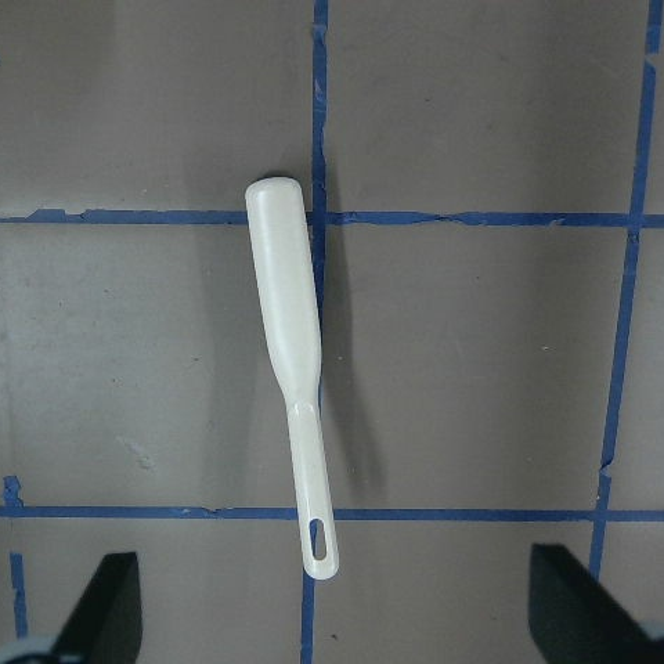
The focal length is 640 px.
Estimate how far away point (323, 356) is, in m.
0.503
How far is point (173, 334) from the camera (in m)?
0.500
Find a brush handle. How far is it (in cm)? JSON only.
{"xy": [274, 201], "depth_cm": 44.1}
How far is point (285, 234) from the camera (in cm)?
44.2
